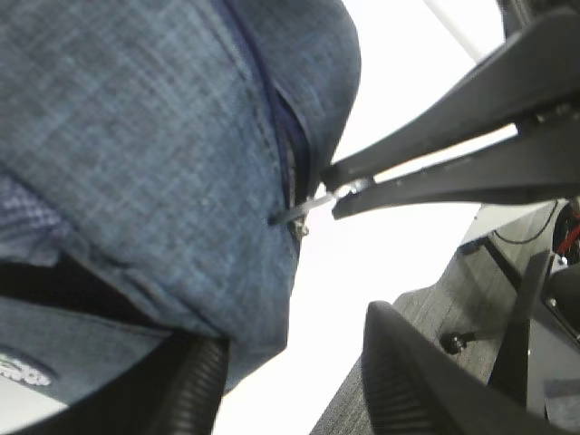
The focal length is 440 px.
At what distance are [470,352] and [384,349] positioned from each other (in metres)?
1.540

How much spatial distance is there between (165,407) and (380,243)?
0.353 metres

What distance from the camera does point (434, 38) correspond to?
644 mm

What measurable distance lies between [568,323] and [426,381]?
466 mm

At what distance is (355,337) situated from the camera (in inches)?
13.62

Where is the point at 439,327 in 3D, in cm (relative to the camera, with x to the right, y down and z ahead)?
(48.0, 40.0, 143.9)

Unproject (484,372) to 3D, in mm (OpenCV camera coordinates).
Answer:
(623, 547, 1446)

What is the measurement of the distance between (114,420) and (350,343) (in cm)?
29.7

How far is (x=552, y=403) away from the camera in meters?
0.412

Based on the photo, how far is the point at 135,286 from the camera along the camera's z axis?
3.17 inches

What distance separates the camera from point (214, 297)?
0.295 ft

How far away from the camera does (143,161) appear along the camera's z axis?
3.16 inches

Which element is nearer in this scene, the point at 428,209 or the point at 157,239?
the point at 157,239

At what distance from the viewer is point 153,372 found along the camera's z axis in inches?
3.11

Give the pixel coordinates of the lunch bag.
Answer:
(163, 154)

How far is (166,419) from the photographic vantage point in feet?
0.210

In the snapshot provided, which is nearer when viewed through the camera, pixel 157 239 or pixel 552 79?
pixel 157 239

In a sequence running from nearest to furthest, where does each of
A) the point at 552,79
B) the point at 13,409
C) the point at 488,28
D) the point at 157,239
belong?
the point at 157,239
the point at 552,79
the point at 13,409
the point at 488,28
